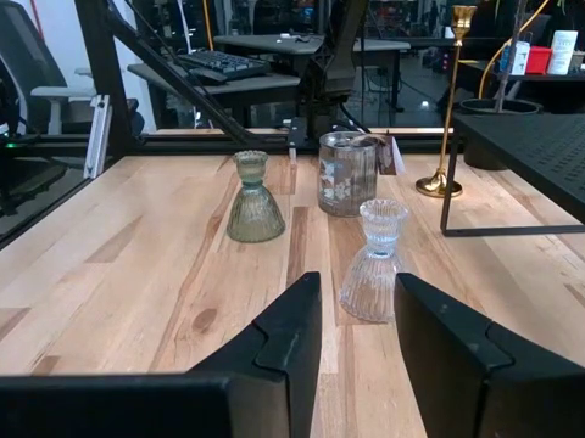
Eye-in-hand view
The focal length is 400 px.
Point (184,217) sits 52.3 centimeters from the camera.
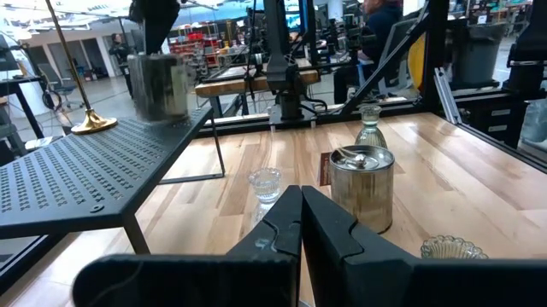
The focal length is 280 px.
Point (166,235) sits 40.1 centimeters from the camera.
